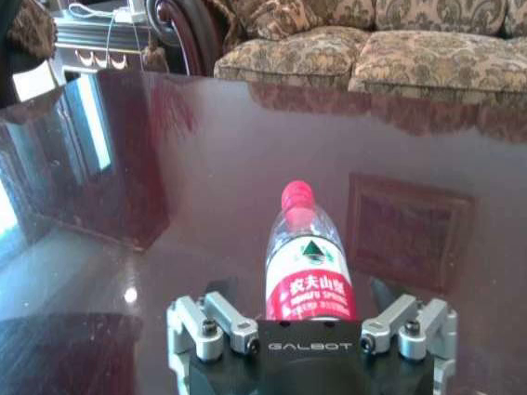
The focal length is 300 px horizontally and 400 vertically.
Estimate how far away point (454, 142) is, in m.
0.467
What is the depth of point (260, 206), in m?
0.358
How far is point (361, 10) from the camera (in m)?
1.437
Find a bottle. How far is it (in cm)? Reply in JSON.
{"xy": [307, 277], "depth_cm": 18.4}
